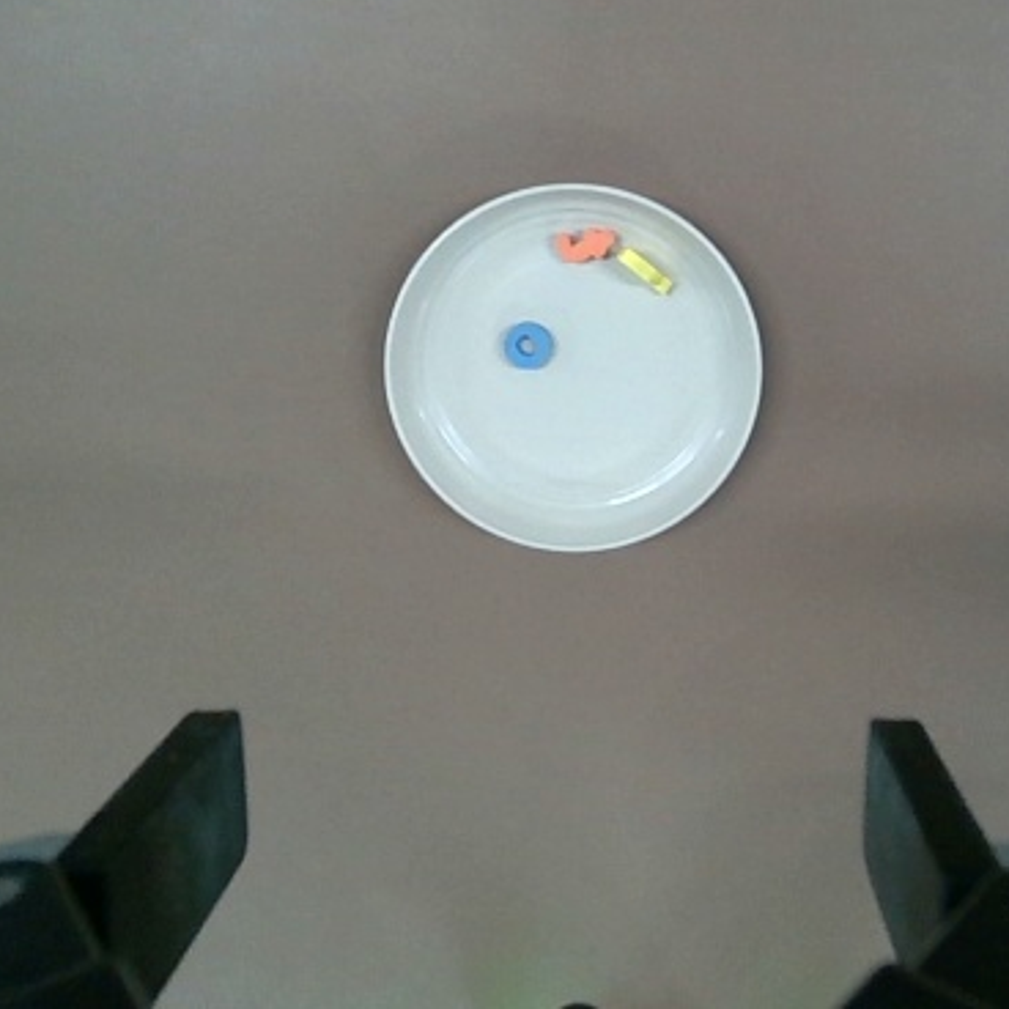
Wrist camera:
Question: For the beige plate, is its width over 100mm?
(A) No
(B) Yes
Answer: B

Question: please estimate depth for the beige plate
(A) 592mm
(B) 345mm
(C) 202mm
(D) 1013mm
Answer: A

